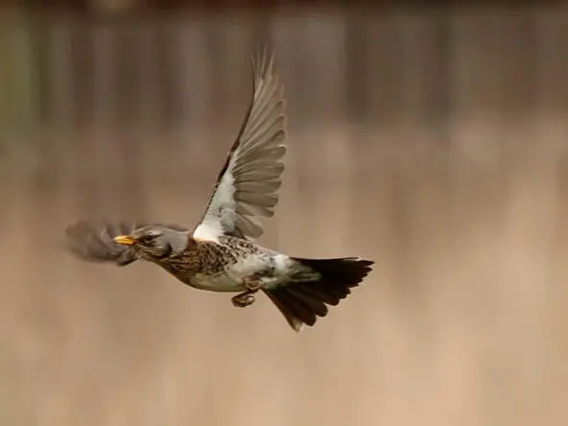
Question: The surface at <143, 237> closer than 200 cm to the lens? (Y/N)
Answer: Y

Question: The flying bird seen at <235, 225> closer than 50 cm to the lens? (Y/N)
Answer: N

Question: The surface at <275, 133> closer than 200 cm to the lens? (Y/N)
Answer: Y

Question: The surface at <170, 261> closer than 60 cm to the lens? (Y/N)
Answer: N

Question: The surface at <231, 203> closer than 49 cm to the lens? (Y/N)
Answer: N

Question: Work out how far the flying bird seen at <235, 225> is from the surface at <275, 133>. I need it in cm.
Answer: 9.7 cm

